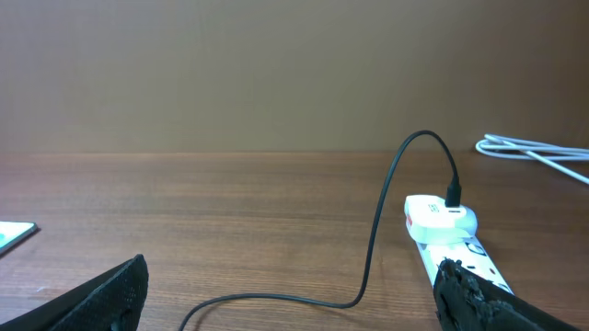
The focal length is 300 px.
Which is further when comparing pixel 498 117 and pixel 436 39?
pixel 498 117

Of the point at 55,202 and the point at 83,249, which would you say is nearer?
the point at 83,249

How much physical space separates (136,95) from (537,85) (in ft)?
2.53

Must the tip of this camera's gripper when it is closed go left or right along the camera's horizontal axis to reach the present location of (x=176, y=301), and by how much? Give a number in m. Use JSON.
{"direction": "left", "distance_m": 0.119}

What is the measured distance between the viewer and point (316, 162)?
586 mm

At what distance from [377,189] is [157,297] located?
1.124 feet

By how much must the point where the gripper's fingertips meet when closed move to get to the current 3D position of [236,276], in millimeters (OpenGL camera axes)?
(-61, -90, -236)

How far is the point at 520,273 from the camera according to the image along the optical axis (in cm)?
31.7

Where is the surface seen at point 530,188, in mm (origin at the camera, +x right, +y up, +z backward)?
(376, -37, -465)

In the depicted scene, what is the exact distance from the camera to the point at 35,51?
1.934 ft

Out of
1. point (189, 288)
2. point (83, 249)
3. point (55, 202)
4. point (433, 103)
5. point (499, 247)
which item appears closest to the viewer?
point (189, 288)

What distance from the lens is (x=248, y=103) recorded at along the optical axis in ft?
1.97

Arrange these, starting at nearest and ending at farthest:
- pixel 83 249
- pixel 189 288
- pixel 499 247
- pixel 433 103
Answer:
pixel 189 288 < pixel 499 247 < pixel 83 249 < pixel 433 103

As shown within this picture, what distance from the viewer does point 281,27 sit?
53.3 centimetres

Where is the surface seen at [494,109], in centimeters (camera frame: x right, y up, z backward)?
(38.8, 10.4, -56.6)

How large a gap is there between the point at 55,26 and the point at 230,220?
51.9 cm

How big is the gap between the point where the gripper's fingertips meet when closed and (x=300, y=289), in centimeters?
23.8

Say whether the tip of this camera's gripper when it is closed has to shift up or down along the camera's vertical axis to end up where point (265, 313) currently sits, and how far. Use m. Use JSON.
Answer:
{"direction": "down", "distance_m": 0.110}

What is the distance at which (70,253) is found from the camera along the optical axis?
376 mm

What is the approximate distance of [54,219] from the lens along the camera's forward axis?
44.7cm

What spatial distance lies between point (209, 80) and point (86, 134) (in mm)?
322

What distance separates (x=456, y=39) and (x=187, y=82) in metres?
0.50

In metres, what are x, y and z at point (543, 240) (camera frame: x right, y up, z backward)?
(0.308, -0.093, -0.361)

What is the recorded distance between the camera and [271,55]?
55.6cm

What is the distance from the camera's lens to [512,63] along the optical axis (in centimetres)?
52.7

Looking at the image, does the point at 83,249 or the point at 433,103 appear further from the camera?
the point at 433,103

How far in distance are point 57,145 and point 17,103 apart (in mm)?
113
